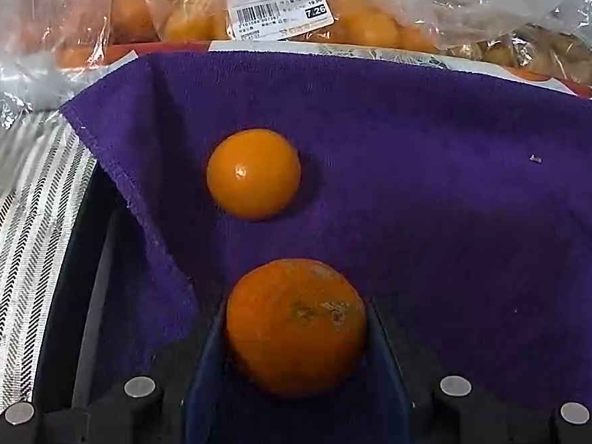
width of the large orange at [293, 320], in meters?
0.037 m wide.

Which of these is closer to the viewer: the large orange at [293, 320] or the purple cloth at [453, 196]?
The large orange, by the look of it.

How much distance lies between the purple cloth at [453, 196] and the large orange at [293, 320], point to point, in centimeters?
That's roughly 10.8 cm.

